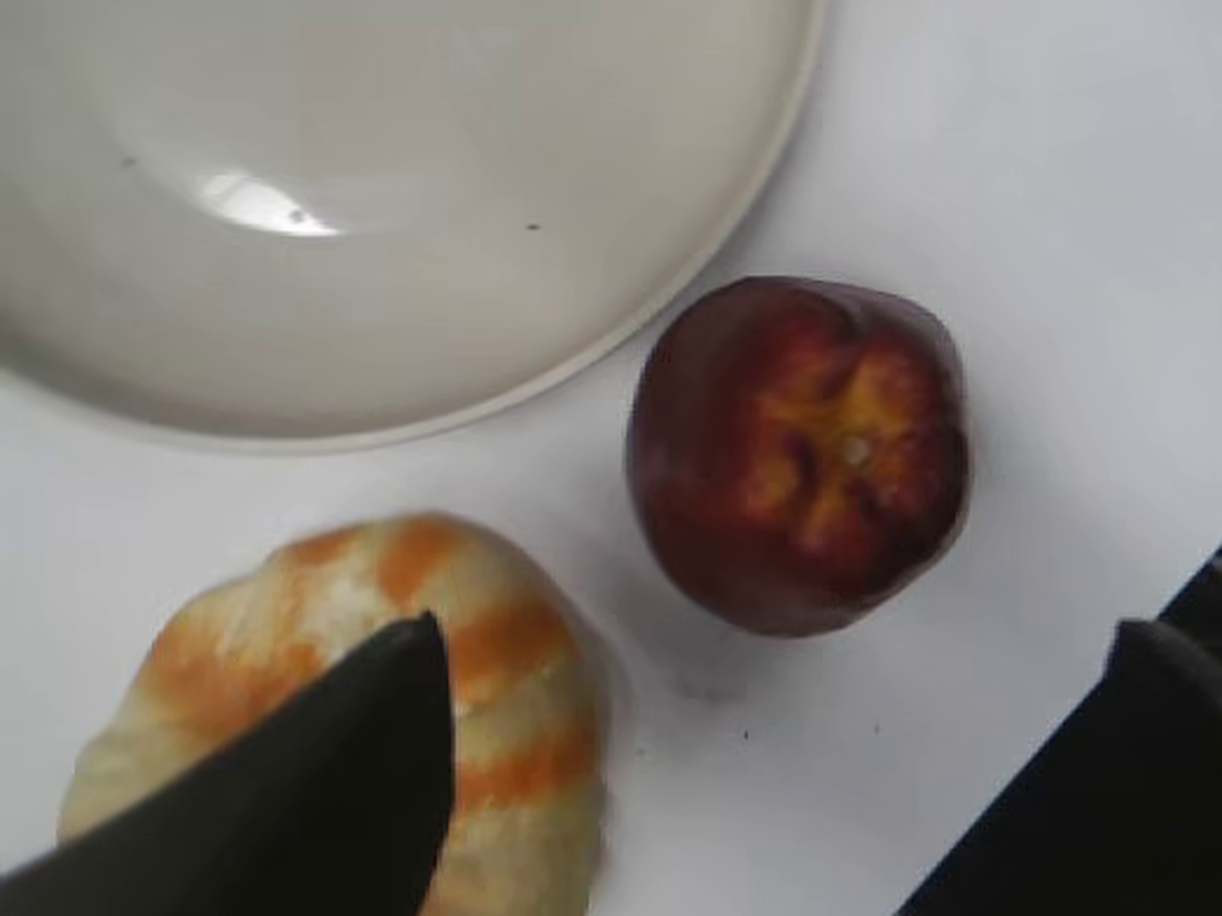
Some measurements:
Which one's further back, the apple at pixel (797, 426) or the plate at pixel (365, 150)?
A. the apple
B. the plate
B
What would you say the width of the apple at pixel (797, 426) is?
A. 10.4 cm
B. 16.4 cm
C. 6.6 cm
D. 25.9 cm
C
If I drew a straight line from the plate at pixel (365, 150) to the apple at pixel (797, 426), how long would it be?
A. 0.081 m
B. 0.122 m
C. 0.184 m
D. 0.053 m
B
